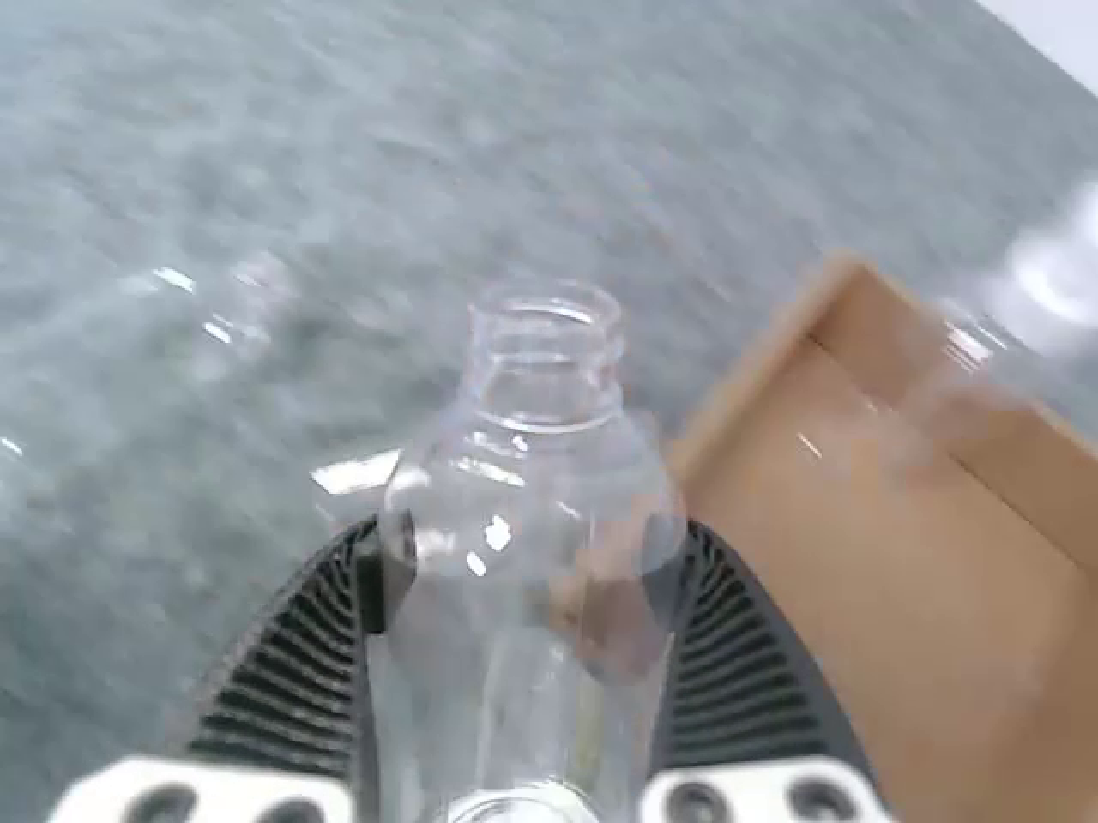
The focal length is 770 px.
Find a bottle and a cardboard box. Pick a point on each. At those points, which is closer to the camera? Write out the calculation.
Bottle: pixel (493, 715), depth ≈ 12.8 cm
Cardboard box: pixel (935, 583), depth ≈ 28.7 cm
Compare the depths: 12.8 < 28.7
Closer: bottle
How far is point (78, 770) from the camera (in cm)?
22.7
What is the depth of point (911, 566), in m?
0.288
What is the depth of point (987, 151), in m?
0.369
